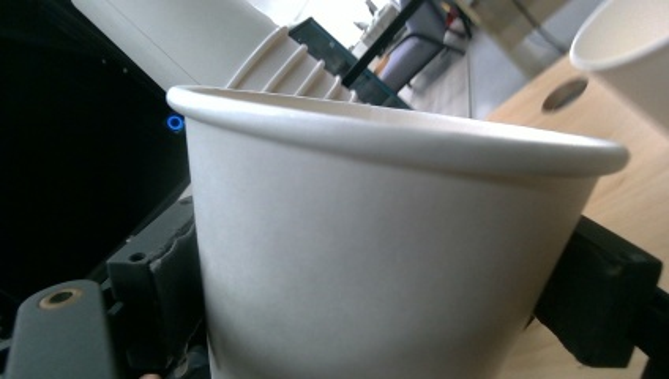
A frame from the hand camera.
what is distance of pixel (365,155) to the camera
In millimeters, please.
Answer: Around 43 millimeters
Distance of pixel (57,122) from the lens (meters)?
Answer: Around 1.148 meters
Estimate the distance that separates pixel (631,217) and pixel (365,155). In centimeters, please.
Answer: Around 27.5 centimeters
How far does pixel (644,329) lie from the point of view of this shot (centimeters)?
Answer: Around 6.2 centimeters
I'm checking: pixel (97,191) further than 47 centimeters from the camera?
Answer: Yes
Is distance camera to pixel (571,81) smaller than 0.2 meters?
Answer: No
